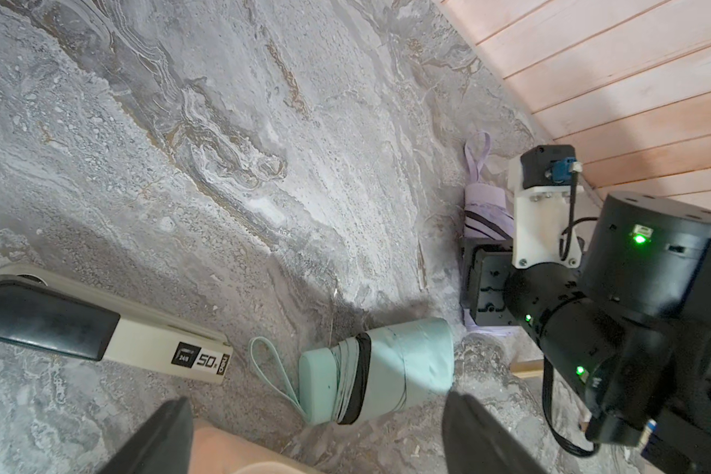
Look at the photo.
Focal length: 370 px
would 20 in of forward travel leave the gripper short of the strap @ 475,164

No

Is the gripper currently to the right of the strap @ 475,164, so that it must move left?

No

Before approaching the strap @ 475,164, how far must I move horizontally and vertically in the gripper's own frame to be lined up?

7.7 in right and 3.0 in down

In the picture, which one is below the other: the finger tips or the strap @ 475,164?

The finger tips

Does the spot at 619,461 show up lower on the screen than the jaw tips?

Yes

